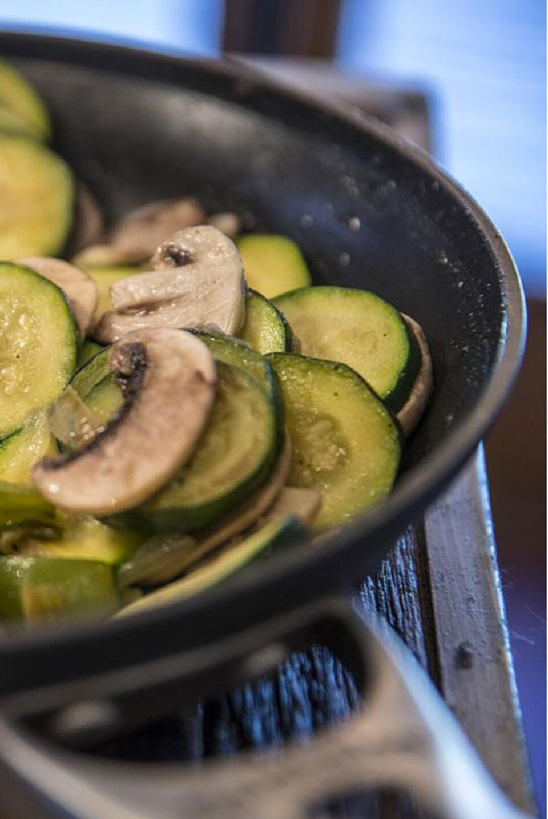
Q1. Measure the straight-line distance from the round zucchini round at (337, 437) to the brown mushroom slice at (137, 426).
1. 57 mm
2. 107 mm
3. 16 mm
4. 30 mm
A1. 1. 57 mm

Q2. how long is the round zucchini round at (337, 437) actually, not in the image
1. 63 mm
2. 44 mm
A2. 2. 44 mm

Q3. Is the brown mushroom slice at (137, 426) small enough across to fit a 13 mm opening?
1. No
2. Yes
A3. 1. No

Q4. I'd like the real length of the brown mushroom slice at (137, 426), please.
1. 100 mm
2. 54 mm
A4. 2. 54 mm

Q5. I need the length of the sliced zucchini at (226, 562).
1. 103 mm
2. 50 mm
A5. 2. 50 mm

